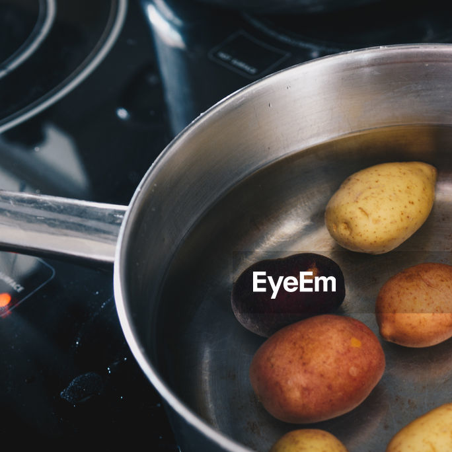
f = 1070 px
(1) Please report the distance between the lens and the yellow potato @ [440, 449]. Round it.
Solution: 38 cm
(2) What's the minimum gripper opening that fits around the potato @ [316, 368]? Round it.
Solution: 4 cm
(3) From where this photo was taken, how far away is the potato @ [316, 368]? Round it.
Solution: 40 cm
